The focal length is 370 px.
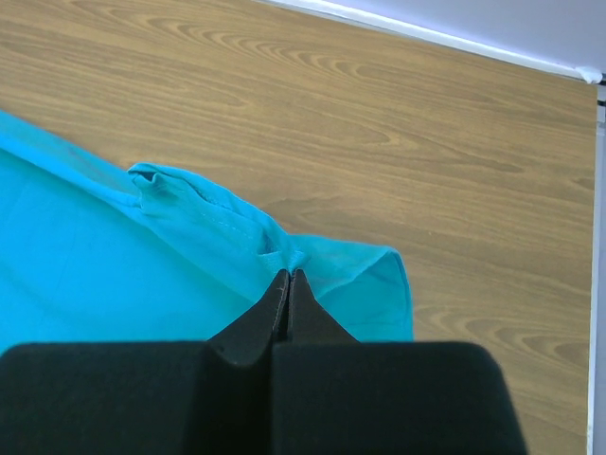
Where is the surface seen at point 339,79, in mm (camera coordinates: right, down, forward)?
(36, -159, 393)

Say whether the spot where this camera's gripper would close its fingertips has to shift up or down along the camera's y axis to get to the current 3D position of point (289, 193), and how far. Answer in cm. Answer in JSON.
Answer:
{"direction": "up", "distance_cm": 5.3}

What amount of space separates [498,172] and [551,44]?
0.18m

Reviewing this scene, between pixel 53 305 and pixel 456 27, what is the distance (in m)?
0.49

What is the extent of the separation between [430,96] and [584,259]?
216 mm

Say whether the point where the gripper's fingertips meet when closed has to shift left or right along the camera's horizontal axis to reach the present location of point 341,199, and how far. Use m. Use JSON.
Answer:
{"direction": "right", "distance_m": 0.040}

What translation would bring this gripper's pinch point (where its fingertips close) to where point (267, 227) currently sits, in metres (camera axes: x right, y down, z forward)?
(-0.014, -0.021, 0.051)

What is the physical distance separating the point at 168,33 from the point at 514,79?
15.08 inches

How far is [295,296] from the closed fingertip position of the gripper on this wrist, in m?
0.04

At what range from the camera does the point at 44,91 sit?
374mm

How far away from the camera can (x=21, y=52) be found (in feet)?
1.27

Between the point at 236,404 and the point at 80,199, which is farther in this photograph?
the point at 80,199

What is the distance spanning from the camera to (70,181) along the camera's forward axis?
1.089 ft

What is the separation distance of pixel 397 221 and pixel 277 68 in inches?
8.09

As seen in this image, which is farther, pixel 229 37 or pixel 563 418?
pixel 229 37

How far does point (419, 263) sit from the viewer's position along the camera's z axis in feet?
1.09

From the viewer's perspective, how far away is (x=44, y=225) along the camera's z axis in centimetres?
32.5

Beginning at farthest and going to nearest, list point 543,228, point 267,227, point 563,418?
point 543,228, point 563,418, point 267,227

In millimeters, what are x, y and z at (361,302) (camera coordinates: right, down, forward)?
(47, 62, 313)

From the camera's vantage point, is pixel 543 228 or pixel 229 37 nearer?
pixel 543 228

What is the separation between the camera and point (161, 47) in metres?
0.40

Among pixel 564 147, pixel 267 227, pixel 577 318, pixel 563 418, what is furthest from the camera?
pixel 564 147

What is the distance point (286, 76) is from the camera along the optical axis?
0.39 m

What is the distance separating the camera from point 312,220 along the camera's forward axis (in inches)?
13.43

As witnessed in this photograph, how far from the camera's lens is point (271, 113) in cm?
37.6

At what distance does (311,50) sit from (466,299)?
300 mm

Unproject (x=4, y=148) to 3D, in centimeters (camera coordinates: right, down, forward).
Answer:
(-27.9, -7.5, 34.0)
